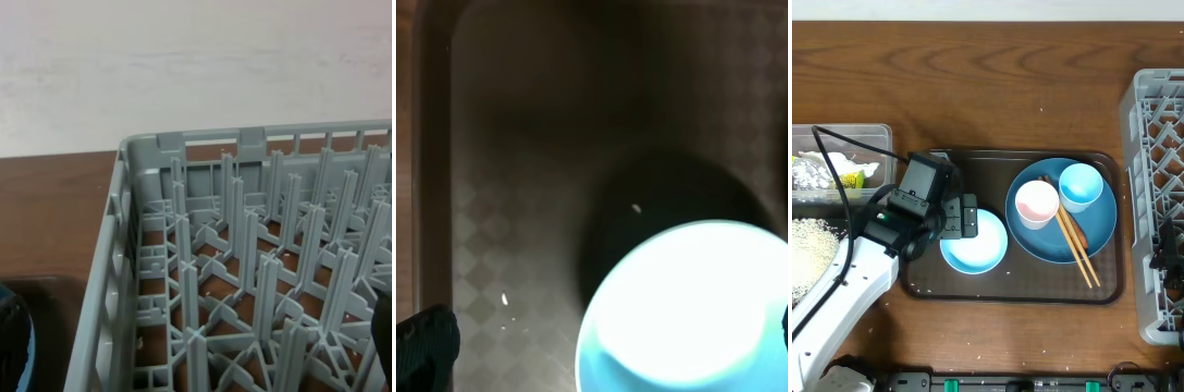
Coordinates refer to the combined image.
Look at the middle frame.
**Question:** What is the fingertip distance to the bowl at <704, 311>? In cm, please. Tell me briefly.
**Answer:** roughly 12.0 cm

